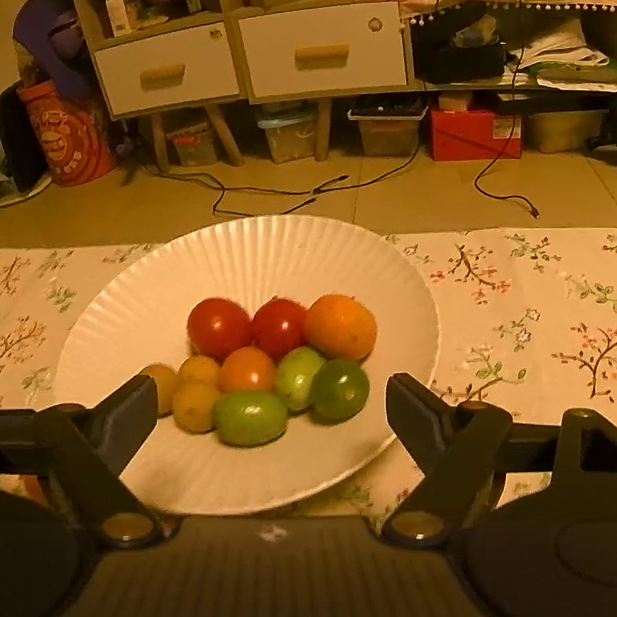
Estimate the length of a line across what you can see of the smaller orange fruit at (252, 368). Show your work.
Actual span ~ 2.8 cm
Endpoints: (220, 369), (276, 368)
Apparent span = sqrt((276 - 220)**2 + (369 - 368)**2) = 56 px
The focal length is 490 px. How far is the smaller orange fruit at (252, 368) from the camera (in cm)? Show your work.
Depth = focal length * actual span / apparent span = 490 * 2.8 / 56 = 24.5 cm
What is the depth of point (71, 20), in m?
1.121
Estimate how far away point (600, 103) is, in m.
0.942
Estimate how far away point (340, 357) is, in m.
0.233
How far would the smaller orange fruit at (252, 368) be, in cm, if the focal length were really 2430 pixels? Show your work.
Depth = focal length * actual span / apparent span = 2430 * 2.8 / 56 = 121.5 cm
